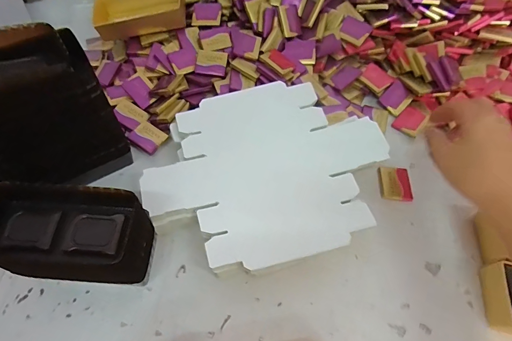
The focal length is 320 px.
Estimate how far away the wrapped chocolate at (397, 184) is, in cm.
35.3
